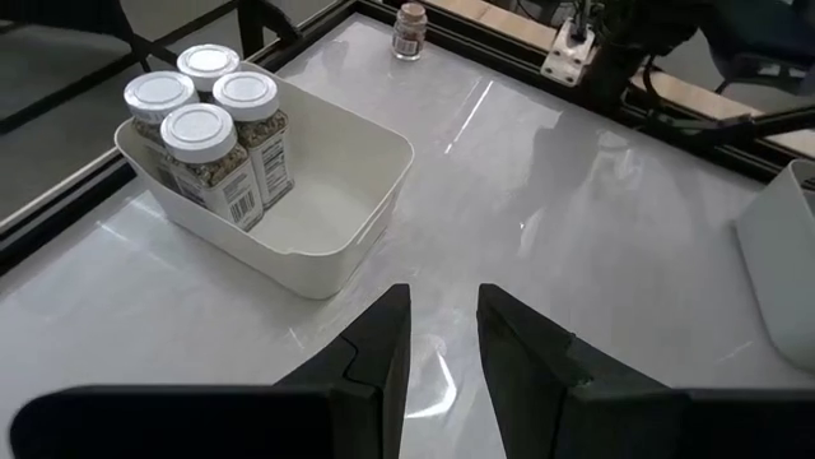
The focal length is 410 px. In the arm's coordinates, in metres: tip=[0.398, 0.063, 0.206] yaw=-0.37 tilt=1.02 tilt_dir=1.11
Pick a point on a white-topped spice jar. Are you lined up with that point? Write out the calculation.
White-topped spice jar: pixel (208, 61)
Where the gripper would land if lowered vertically: (382, 455)
Offset right in the picture ≈ -0.148 m
Offset up in the picture ≈ 0.232 m
Picture right, in the arm's axes = (cos(yaw), sin(yaw)) = (cos(-0.37), sin(-0.37)) = (0.932, -0.362)
Picture up, in the arm's axes = (-sin(yaw), cos(yaw)) = (0.362, 0.932)
Move = offset right × picture right + offset up × picture up = -0.148 × (0.932, -0.362) + 0.232 × (0.362, 0.932) = (-0.054, 0.270) m
Target = tip + move = (0.398, 0.063) + (-0.054, 0.270) = (0.344, 0.333) m
Length of the move = √((-0.054)² + 0.270²) = 0.275 m
Lined up (within 0.02 m)? 0.275 ≥ 0.02, so no
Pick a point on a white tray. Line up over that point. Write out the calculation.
White tray: pixel (310, 241)
Where the gripper would land if lowered vertically: (382, 455)
Offset right in the picture ≈ -0.070 m
Offset up in the picture ≈ 0.161 m
Picture right, in the arm's axes = (cos(yaw), sin(yaw)) = (cos(-0.37), sin(-0.37)) = (0.932, -0.362)
Picture up, in the arm's axes = (-sin(yaw), cos(yaw)) = (0.362, 0.932)
Move = offset right × picture right + offset up × picture up = -0.070 × (0.932, -0.362) + 0.161 × (0.362, 0.932) = (-0.007, 0.175) m
Target = tip + move = (0.398, 0.063) + (-0.007, 0.175) = (0.391, 0.238) m
Length of the move = √((-0.007)² + 0.175²) = 0.175 m
Lined up before the move (within 0.02 m)? 0.175 ≥ 0.02, so no
